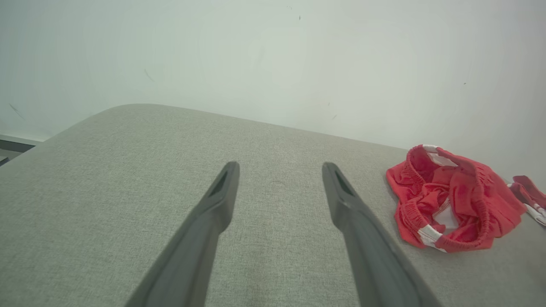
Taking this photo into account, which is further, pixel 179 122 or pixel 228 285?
pixel 179 122

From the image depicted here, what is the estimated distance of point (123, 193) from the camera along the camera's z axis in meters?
0.236

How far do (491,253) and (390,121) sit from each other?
1.654ft

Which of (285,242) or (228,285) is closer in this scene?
(228,285)

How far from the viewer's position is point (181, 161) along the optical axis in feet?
0.971

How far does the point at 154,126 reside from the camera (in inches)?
14.68

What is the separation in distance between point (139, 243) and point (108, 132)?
0.769ft

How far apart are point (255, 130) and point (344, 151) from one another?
0.186 meters

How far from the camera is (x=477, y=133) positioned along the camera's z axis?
729 millimetres

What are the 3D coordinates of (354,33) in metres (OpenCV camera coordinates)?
(0.230, -0.311, 0.566)

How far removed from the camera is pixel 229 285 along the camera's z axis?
0.182 m

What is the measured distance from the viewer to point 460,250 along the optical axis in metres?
0.218

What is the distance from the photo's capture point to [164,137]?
1.126 feet

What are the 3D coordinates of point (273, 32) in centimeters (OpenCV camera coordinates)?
(0.7, -30.7, 56.1)

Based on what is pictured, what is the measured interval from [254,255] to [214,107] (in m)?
0.529

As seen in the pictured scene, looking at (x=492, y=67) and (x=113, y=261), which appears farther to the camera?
(x=492, y=67)

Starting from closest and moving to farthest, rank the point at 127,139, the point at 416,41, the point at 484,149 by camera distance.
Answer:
the point at 127,139 → the point at 416,41 → the point at 484,149

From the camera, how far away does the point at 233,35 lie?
0.561 metres

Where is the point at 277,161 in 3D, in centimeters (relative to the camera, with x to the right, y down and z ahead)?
(1.0, 2.4, 33.4)

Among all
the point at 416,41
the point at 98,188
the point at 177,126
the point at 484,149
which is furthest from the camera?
the point at 484,149

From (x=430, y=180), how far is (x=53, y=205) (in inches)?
18.59

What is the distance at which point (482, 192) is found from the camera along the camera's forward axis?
22.0cm

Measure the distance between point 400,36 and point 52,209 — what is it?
30.98 inches
